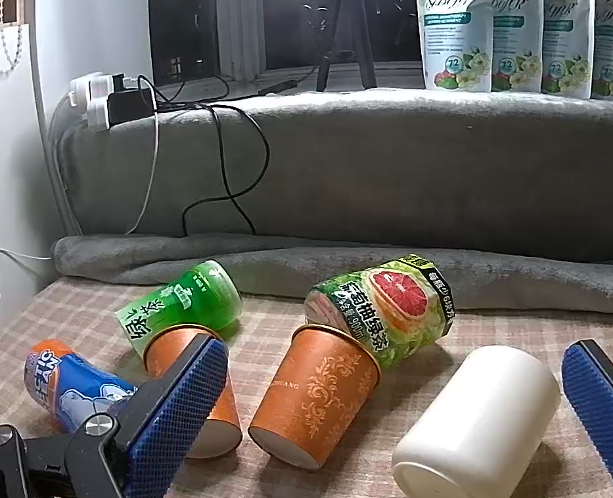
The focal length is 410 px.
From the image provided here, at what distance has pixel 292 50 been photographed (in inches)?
43.53

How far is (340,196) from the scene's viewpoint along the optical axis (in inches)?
15.93

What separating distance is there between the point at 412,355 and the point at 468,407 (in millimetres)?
135

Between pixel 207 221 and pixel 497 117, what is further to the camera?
pixel 207 221

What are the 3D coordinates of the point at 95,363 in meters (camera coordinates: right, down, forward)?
(-0.217, 0.114, 0.357)

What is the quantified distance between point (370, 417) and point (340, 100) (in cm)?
28.3

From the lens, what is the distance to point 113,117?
0.468 metres

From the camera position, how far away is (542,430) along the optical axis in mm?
186

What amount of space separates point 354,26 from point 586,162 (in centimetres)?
29.3

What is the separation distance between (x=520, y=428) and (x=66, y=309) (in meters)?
0.500

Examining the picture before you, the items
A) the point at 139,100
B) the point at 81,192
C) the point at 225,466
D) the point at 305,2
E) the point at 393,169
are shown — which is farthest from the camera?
the point at 305,2

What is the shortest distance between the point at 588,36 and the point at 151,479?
0.523m

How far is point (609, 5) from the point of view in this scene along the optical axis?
1.041ft

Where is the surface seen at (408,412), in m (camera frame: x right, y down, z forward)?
(0.070, 0.119, 0.270)

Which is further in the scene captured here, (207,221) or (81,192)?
(81,192)

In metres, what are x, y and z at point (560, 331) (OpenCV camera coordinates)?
(0.222, 0.078, 0.305)

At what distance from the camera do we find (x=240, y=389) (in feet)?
1.040

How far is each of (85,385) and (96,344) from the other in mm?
154

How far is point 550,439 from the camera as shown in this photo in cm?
21.3

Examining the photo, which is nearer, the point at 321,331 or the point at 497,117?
the point at 321,331

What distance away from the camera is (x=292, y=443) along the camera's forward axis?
0.215m

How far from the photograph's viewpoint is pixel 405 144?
359mm

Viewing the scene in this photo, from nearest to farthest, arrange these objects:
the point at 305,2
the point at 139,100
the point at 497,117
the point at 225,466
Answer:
the point at 225,466 < the point at 497,117 < the point at 139,100 < the point at 305,2
